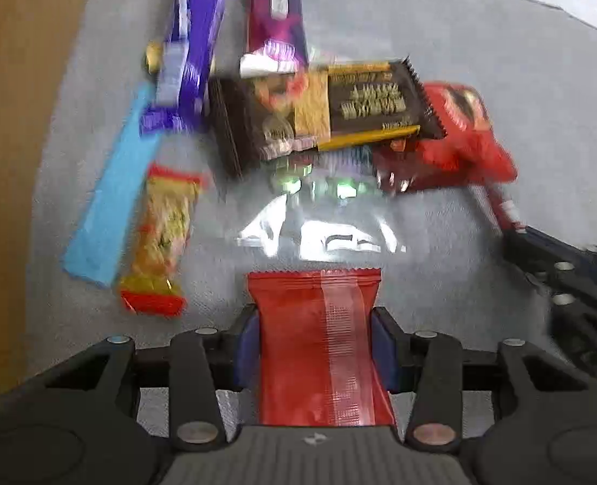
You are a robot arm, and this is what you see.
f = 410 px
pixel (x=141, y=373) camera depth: 9.2 centimeters
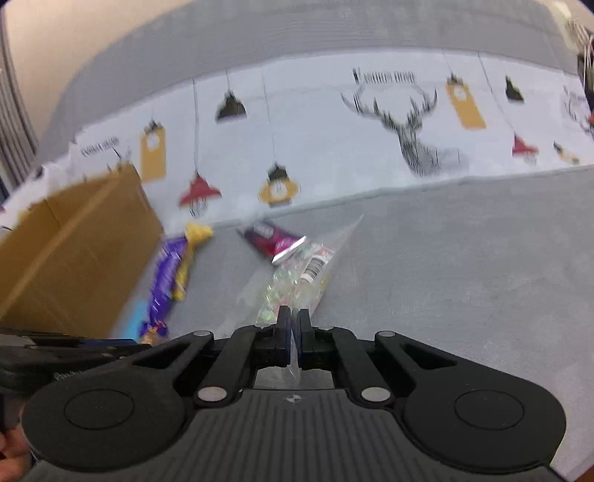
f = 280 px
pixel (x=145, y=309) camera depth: 28.7 centimeters
